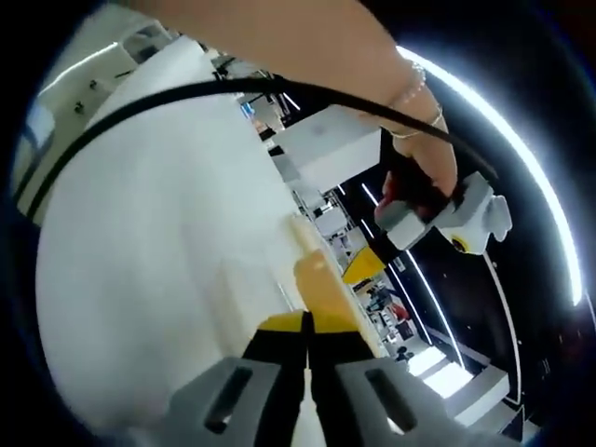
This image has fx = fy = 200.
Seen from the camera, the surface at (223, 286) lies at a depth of 19.2 centimeters.
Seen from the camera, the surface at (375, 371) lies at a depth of 5.3 centimeters.
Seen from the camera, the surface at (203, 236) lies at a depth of 20.4 centimeters.
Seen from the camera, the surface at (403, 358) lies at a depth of 358.4 centimeters.
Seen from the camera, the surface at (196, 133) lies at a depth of 32.1 centimeters.
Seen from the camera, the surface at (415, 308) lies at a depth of 470.3 centimeters.
